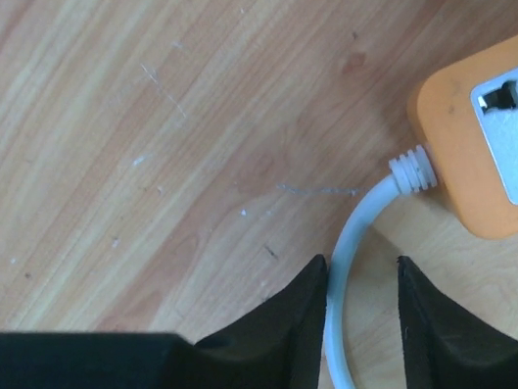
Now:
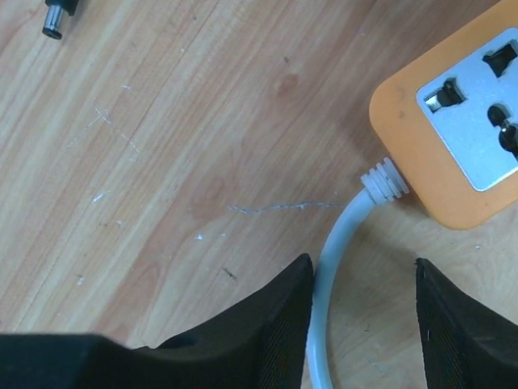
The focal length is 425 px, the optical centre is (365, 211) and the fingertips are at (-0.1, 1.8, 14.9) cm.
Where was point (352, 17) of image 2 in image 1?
out of view
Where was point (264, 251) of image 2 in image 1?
[309, 233]
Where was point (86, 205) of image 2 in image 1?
[126, 166]
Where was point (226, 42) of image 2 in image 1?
[291, 8]
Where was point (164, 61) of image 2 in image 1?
[220, 21]
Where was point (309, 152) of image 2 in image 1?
[369, 137]
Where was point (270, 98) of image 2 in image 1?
[333, 75]
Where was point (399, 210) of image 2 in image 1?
[425, 203]
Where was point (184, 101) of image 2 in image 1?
[240, 68]
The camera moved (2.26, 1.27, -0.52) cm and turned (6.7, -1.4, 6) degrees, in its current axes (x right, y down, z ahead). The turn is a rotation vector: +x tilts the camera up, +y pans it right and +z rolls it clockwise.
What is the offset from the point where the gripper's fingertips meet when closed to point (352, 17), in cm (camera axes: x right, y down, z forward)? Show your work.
Same point in image 1: out of view, so can't triangulate
Estimated depth ≈ 14.5 cm
Right of the camera = (x - centre x) · depth / focal length = (352 - 365) · 14.5 / 425 = -0.4 cm
Down from the camera = (y - centre y) · depth / focal length = (17 - 211) · 14.5 / 425 = -6.6 cm
From the fingertips = (right, down, depth) - fingertips = (-0.4, -6.6, 14.5) - (-0.1, 1.8, 14.9) = (-0.3, -8.4, -0.4) cm
Between the fingers? no
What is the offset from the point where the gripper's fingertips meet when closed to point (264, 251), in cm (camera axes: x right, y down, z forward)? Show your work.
Same point in image 1: (309, 233)
Lens distortion: small
Corrected for the turn = (309, 233) rotated by (-6.7, 1.4, -6) degrees = (324, 288)
Disparity in x = 324 - 264 = 60 px
Pixels from centre = 324 - 365 = -41 px
Depth = (focal length · move right - pixels from centre · move ahead) / disparity = (425 · 2.26 - (-41) · (-0.52)) / 60 = (960.5 - 21.32) / 60 = 939.18 / 60 = 15.7 cm
Right of the camera = (x - centre x) · depth / focal length = (264 - 365) · 15.7 / 425 = -3.7 cm
Down from the camera = (y - centre y) · depth / focal length = (251 - 211) · 15.7 / 425 = 1.5 cm
From the fingertips = (right, down, depth) - fingertips = (-3.7, 1.5, 15.7) - (-0.1, 1.8, 14.9) = (-3.6, -0.3, 0.8) cm
Between the fingers? maybe
